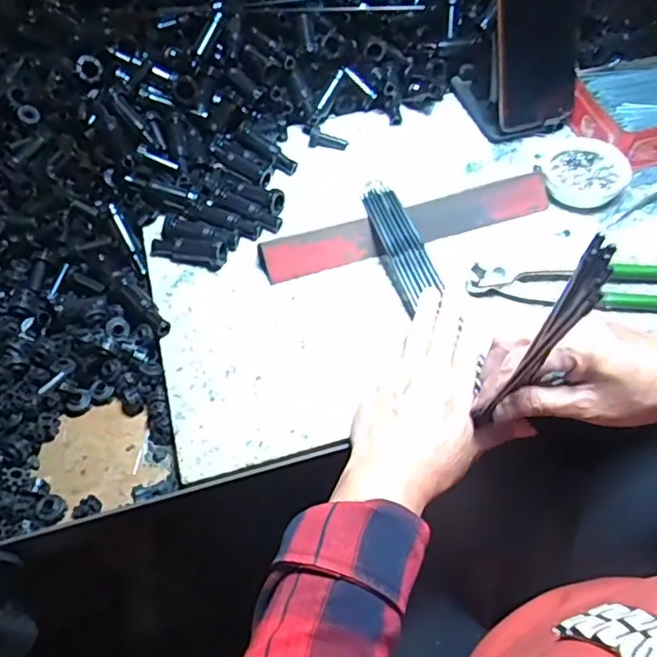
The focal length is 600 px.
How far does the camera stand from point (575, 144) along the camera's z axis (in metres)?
0.59

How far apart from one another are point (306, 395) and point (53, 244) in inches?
10.90

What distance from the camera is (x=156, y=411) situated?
468mm

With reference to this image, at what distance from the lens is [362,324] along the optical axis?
0.50 metres

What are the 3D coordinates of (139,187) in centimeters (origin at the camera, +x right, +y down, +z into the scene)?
(-17.4, -13.0, 55.6)

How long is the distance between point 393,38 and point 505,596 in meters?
0.90

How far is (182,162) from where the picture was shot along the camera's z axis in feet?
1.89

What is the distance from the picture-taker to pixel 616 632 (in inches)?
11.17

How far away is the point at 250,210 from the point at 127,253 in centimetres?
11.7

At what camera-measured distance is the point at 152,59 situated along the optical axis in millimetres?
597

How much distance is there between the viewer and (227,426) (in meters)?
0.44

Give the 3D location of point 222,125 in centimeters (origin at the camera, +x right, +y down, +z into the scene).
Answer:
(-11.0, -21.0, 62.4)

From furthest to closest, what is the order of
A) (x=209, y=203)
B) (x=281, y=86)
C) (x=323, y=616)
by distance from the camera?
(x=281, y=86) → (x=209, y=203) → (x=323, y=616)

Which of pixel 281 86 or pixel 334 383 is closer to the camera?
pixel 334 383

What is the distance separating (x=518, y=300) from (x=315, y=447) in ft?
0.69

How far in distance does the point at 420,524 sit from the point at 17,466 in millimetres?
300

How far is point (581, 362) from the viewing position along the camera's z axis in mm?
360

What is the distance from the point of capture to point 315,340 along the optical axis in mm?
489

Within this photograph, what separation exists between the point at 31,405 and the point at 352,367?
24.7 cm

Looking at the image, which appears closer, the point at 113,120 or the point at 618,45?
the point at 113,120

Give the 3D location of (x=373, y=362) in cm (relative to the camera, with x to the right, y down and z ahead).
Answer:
(3.5, 2.7, 47.0)

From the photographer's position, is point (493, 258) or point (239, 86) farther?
point (239, 86)

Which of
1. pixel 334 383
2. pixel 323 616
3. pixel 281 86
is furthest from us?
pixel 281 86
